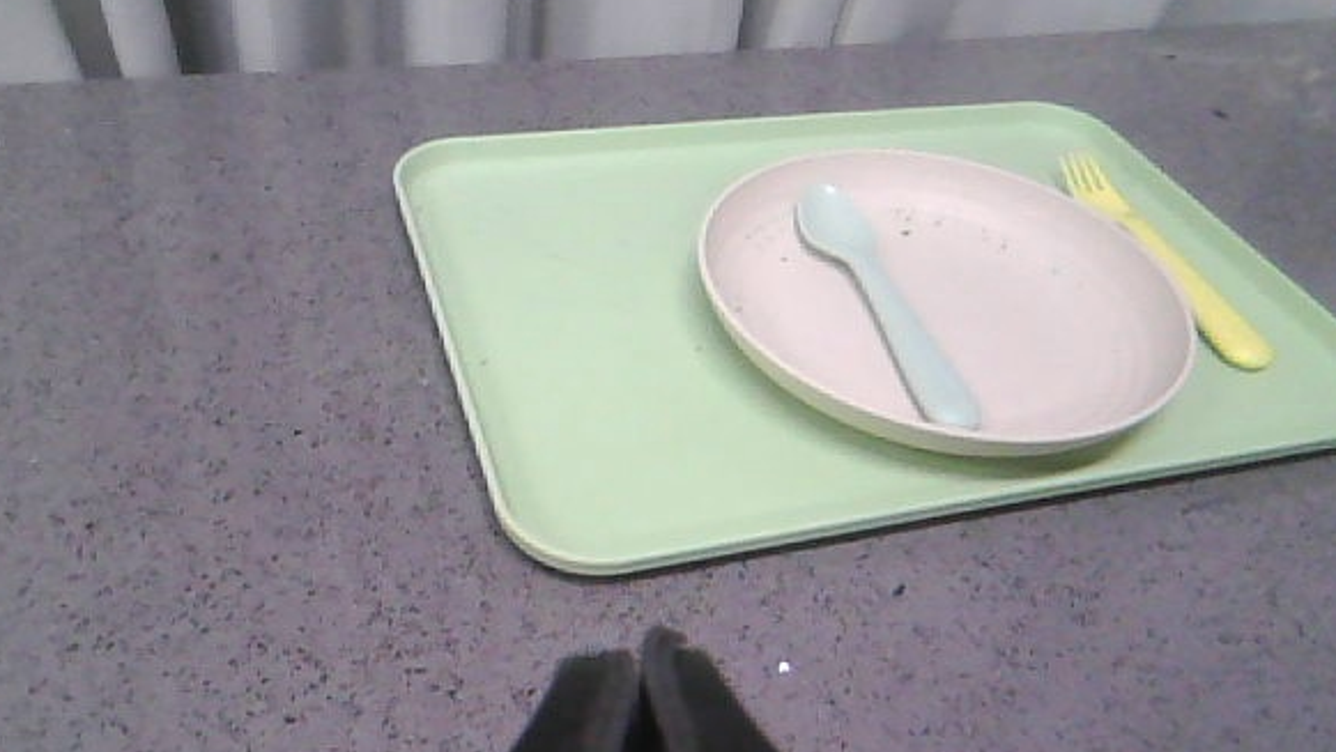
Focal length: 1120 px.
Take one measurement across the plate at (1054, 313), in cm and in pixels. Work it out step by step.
Real size ≈ 19.4 cm
Edges: (699, 239), (1190, 370)
Size in the image = √((1190 − 699)² + (370 − 239)²) = 508 px
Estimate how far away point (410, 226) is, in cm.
46.8
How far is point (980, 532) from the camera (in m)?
0.395
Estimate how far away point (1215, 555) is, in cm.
39.8
